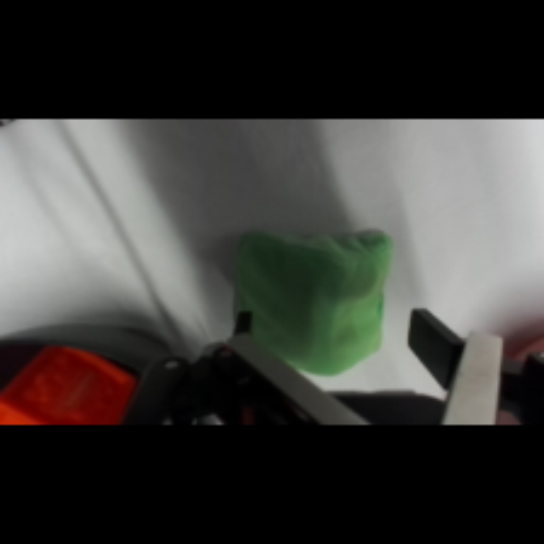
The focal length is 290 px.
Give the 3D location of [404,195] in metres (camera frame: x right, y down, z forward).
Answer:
(0.082, -0.050, 0.184)

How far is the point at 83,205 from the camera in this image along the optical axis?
17.5 centimetres

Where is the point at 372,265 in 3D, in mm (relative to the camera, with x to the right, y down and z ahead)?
(55, -5, 161)

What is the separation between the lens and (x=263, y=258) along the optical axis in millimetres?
159

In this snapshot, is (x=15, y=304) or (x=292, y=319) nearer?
(x=292, y=319)

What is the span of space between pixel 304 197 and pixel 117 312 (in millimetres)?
141

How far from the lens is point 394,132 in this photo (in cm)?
17.5

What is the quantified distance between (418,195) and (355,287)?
0.260 ft

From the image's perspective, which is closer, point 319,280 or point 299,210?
point 319,280

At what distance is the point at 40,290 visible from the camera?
18.5 centimetres

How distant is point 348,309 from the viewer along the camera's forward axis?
0.160 m

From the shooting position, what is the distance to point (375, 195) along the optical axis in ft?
0.600

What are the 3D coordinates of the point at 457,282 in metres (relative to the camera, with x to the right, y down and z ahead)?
(0.125, 0.005, 0.199)

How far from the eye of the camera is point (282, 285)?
15.5 centimetres

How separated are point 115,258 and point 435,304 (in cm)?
21.3

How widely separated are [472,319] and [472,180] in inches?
3.70

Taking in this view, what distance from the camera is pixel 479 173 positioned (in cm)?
18.3

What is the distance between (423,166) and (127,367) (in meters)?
0.228

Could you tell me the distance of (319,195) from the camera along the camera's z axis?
0.181 meters
